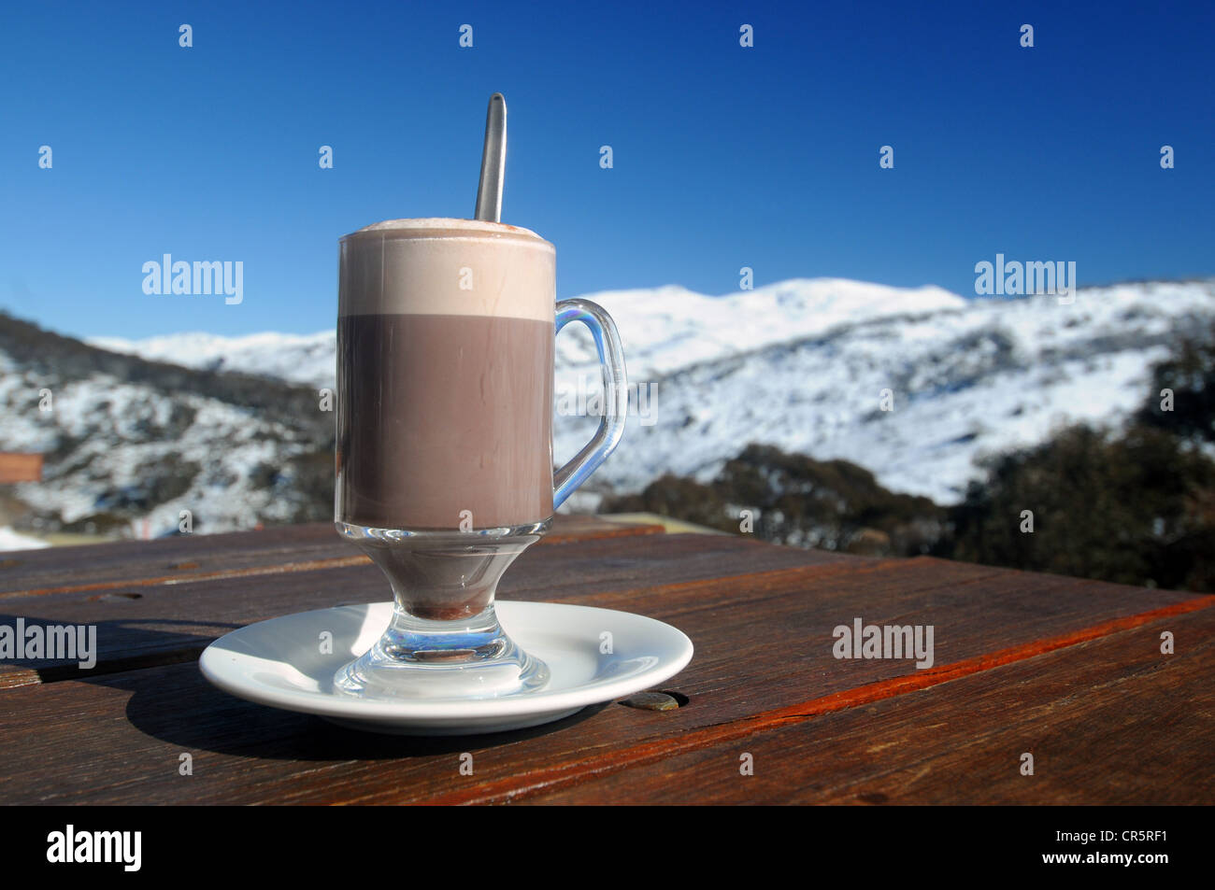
* **the mug base longest dimension:** 0.06 metres
* **the metal spoon depth estimate:** 0.45 metres
* **required jaw opening for the glass mug:** 0.08 metres
